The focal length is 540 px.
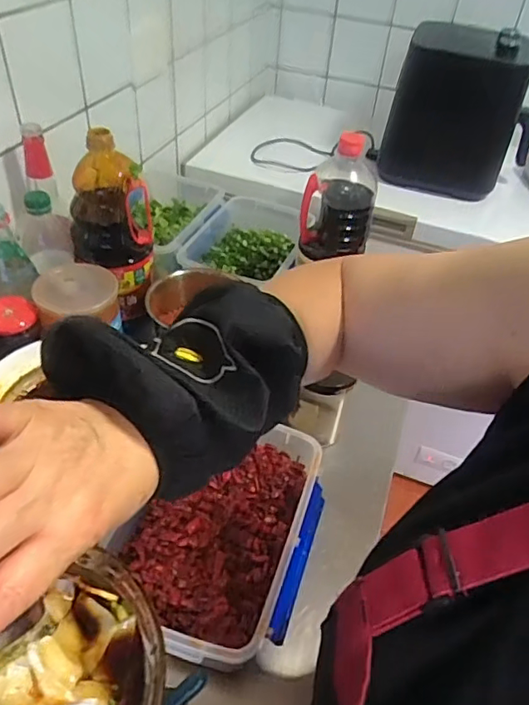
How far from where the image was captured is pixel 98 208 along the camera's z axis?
2.402 ft

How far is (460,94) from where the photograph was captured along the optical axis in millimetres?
1091

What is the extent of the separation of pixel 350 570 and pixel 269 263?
1.881 ft

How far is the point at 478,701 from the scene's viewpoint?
0.21m

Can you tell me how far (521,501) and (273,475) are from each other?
41.9 centimetres

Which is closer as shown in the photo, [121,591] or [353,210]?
[121,591]

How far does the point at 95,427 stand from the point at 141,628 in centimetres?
14.2

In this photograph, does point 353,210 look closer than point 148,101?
Yes

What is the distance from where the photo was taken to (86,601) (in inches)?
12.99

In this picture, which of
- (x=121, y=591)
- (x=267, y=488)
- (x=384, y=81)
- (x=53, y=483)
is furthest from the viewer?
(x=384, y=81)

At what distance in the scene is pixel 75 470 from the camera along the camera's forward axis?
0.763ft

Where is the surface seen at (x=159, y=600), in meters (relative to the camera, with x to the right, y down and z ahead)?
(-0.101, 0.238, 0.520)

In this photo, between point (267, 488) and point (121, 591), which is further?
point (267, 488)

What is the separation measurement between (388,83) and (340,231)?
125.5 centimetres

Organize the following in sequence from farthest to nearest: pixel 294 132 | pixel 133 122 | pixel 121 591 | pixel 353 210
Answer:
pixel 294 132 → pixel 133 122 → pixel 353 210 → pixel 121 591

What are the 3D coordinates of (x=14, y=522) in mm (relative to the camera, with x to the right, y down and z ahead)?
(-94, 64, 205)

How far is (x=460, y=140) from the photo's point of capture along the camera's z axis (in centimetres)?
119.8

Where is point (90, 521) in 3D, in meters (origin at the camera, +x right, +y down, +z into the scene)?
(-0.074, 0.072, 0.230)

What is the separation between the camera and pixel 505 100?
115.7cm

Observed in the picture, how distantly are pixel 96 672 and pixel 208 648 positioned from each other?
177 mm

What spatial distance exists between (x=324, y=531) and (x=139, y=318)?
41.8 centimetres

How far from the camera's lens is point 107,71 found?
0.97 m

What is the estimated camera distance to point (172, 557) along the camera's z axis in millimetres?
556
